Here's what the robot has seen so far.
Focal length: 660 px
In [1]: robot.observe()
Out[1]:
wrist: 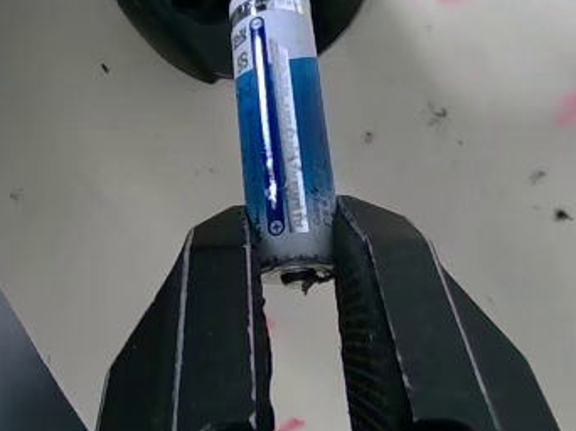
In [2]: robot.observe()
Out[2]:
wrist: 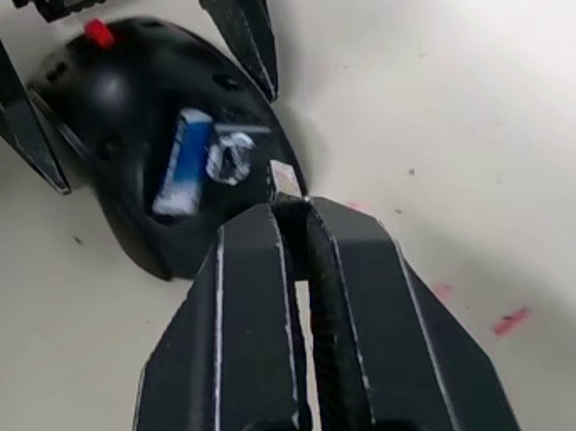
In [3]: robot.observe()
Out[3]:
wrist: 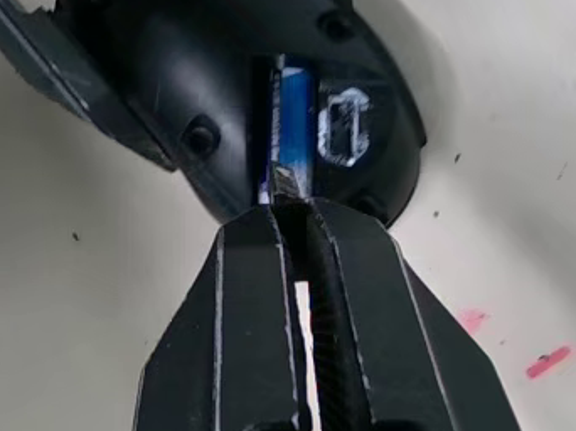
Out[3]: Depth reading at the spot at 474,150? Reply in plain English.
The distance from the camera to the spot at 474,150 is 17.0 cm.

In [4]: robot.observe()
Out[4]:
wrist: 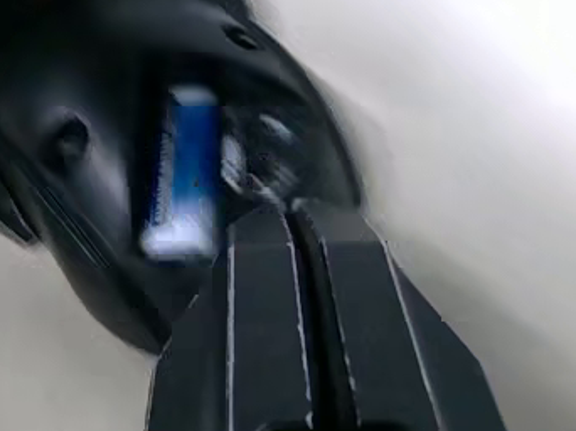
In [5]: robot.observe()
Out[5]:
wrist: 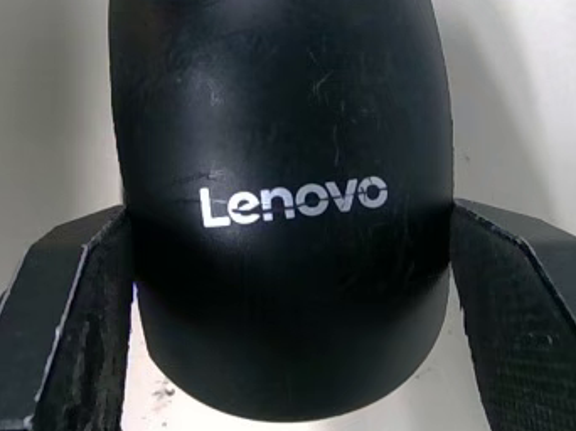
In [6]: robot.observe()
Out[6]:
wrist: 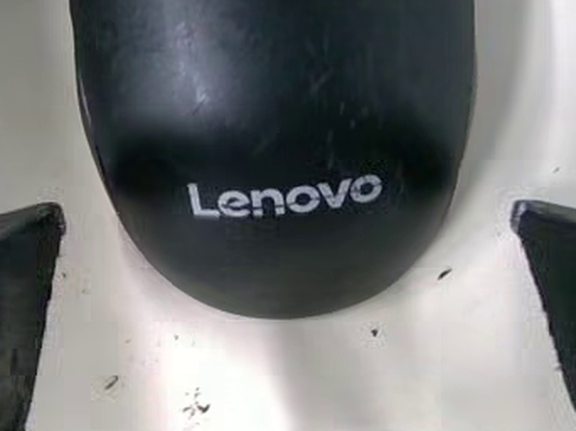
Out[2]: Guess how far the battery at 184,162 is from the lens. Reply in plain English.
Measured from the camera, the battery at 184,162 is 18.3 cm away.

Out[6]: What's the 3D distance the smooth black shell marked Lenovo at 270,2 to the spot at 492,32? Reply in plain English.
Measured in 3D, the distance from the smooth black shell marked Lenovo at 270,2 to the spot at 492,32 is 4.5 cm.

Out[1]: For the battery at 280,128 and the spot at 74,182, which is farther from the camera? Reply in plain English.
Measured from the camera, the farther of the battery at 280,128 and the spot at 74,182 is the spot at 74,182.

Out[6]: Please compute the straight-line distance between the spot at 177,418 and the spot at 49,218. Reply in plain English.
A straight line from the spot at 177,418 to the spot at 49,218 would be 4.1 cm long.

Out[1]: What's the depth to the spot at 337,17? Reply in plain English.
From the lens, the spot at 337,17 is about 14.2 cm away.

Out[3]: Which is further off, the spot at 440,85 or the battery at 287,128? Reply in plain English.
Given the spot at 440,85 and the battery at 287,128, the farther one from the lens is the spot at 440,85.

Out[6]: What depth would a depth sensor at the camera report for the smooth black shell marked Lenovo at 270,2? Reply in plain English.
The camera sees the smooth black shell marked Lenovo at 270,2 at a depth of 8.3 cm.

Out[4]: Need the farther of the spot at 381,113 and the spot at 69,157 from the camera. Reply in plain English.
When the spot at 381,113 and the spot at 69,157 are compared by camera distance, the farther is the spot at 381,113.

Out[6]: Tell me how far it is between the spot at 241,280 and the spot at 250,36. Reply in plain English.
As the crow flies, the spot at 241,280 to the spot at 250,36 is 3.3 cm.

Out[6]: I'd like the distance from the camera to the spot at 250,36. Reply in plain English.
The spot at 250,36 is at a depth of 8.3 cm.

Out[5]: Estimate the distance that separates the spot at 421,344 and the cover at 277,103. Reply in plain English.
The vector from the spot at 421,344 to the cover at 277,103 has a length of 4.2 cm.

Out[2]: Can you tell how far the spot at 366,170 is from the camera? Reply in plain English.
Relative to the camera, the spot at 366,170 sits at a depth of 19.8 cm.

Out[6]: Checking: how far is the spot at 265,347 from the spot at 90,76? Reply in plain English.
The spot at 265,347 and the spot at 90,76 are 5.3 cm apart.

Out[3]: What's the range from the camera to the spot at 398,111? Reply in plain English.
The spot at 398,111 sits 15.5 cm from the camera.

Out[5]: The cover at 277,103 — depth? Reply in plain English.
The distance from the camera to the cover at 277,103 is 8.8 cm.

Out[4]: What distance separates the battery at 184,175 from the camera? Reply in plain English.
The camera sees the battery at 184,175 at a depth of 10.6 cm.

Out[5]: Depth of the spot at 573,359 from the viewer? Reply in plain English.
The camera is separated from the spot at 573,359 by 6.6 cm.

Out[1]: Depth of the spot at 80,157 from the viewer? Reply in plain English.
The image puts the spot at 80,157 at a depth of 14.8 cm.

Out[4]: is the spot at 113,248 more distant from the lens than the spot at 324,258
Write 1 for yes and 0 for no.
1

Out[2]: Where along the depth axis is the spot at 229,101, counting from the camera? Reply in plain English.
Seen from the camera, the spot at 229,101 lies at a depth of 19.3 cm.

